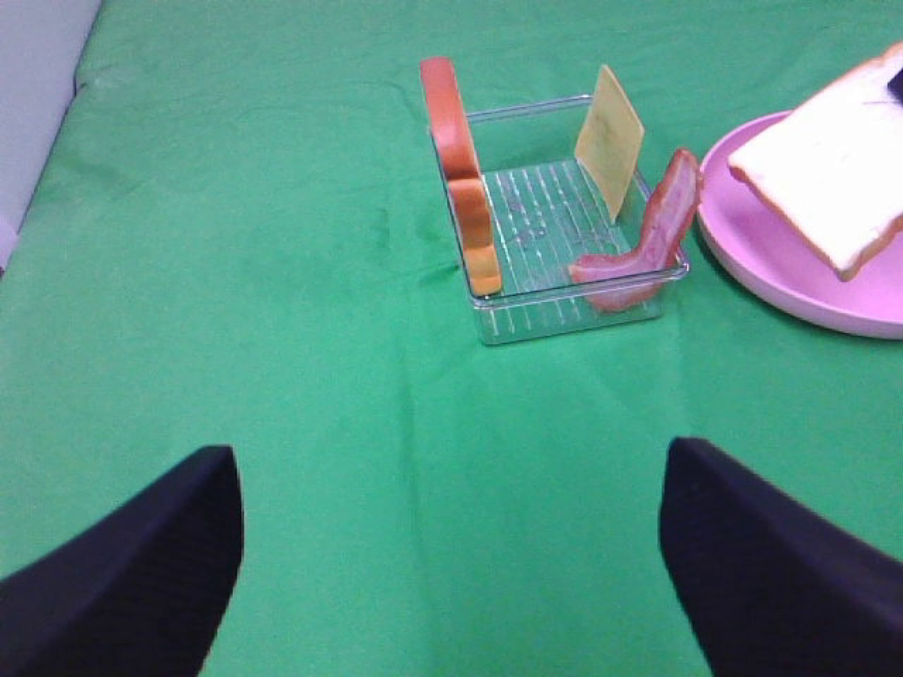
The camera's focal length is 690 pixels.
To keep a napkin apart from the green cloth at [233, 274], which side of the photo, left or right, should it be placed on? right
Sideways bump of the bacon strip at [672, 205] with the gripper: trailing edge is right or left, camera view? left
